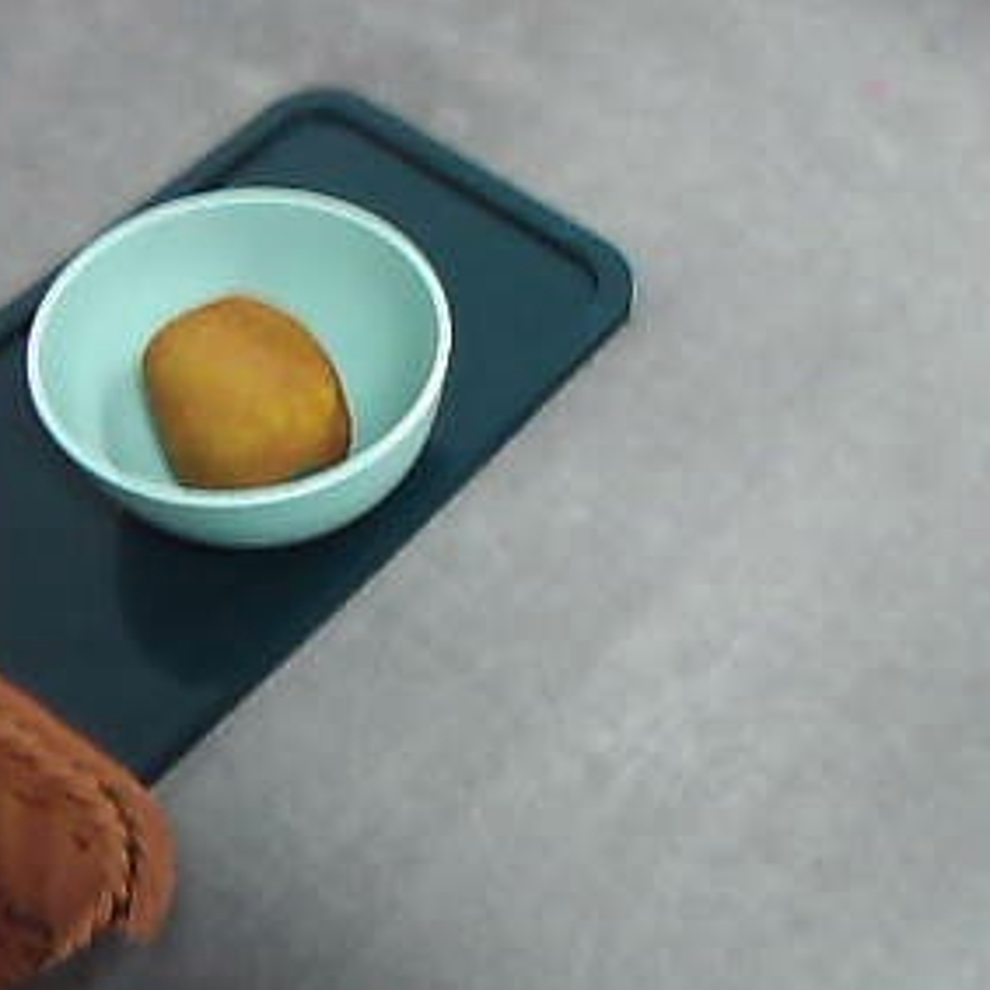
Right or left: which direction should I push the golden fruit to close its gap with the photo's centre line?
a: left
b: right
b: right
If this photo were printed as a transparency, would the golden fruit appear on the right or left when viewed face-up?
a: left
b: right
a: left
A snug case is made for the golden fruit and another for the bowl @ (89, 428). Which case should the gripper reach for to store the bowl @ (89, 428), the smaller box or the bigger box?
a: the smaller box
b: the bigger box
b: the bigger box
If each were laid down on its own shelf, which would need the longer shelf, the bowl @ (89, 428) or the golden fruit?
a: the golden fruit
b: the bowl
b: the bowl
